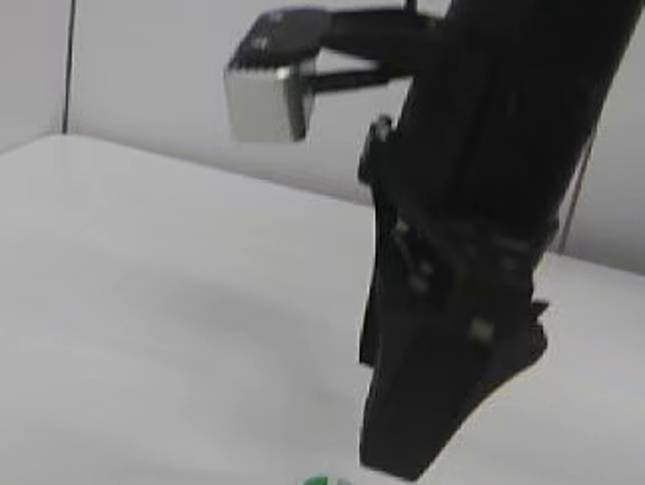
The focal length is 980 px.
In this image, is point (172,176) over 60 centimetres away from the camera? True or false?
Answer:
True.
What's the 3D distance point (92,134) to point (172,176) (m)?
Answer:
0.126 metres.
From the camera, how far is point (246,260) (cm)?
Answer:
63.7 centimetres.
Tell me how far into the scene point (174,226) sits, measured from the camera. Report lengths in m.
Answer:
0.672 metres.
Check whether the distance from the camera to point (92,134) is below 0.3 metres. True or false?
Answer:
False.
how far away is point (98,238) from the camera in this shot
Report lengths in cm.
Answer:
63.4 centimetres.
